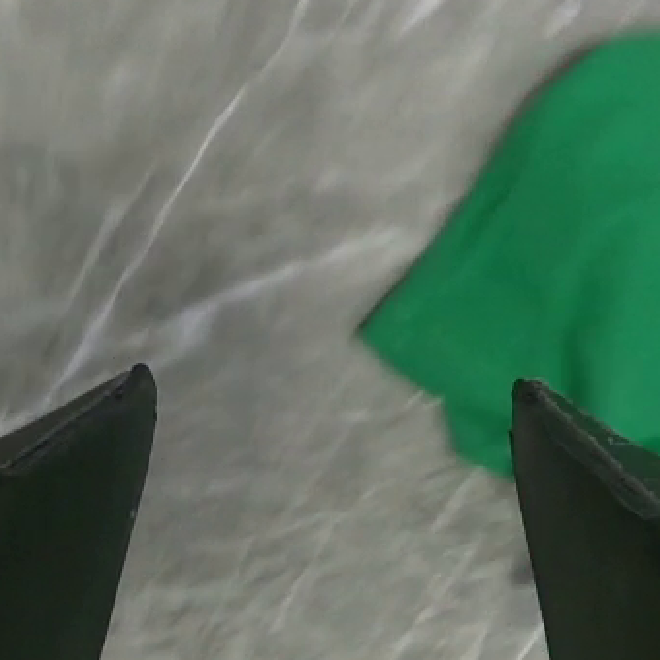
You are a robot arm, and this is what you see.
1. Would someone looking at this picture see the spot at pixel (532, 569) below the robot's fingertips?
Yes.
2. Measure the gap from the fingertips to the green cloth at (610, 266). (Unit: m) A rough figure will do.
0.17 m.
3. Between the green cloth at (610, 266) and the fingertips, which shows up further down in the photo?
The fingertips.
